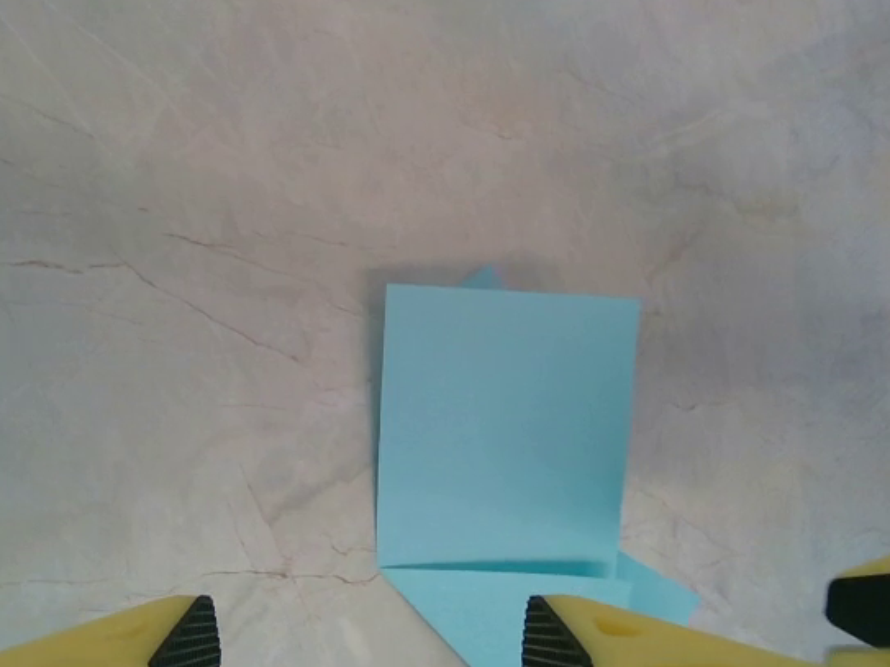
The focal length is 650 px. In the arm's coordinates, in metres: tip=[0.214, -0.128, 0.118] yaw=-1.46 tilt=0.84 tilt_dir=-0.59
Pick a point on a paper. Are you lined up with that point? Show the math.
Paper: at (505, 423)
Going straight down, the gripper lands at: (147, 559)
Gap right in the picture ≈ 0.117 m
Gap up in the picture ≈ 0.040 m
Picture right, in the arm's axes = (cos(yaw), sin(yaw)) = (cos(-1.46), sin(-1.46)) = (0.111, -0.994)
Picture up, in the arm's axes = (-sin(yaw), cos(yaw)) = (0.994, 0.111)
Move = gap right * picture right + gap up * picture up = 0.117 * (0.111, -0.994) + 0.040 * (0.994, 0.111) = (0.053, -0.112) m
Target = tip + move = (0.214, -0.128) + (0.053, -0.112) = (0.267, -0.240) m
Length of the move = sqrt(0.053^2 + (-0.112)^2) = 0.124 m
Lined up (within 0.02 m)? 0.124 >= 0.02, so no
